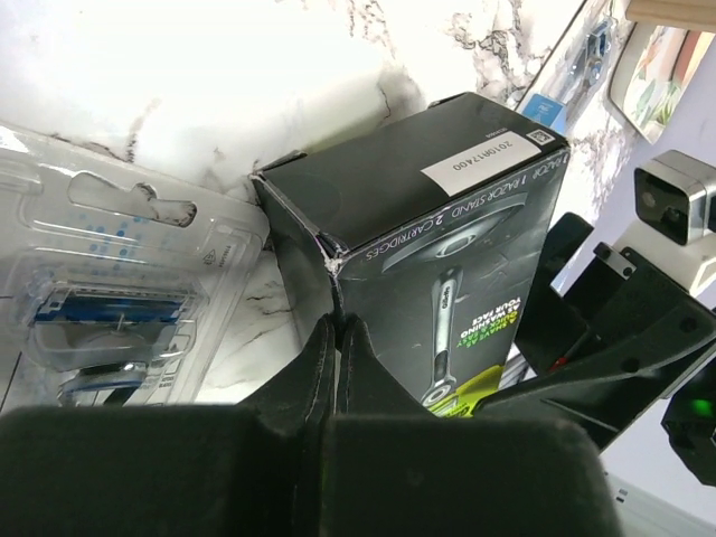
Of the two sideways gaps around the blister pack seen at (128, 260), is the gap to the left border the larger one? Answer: No
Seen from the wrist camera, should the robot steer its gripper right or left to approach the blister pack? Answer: Left
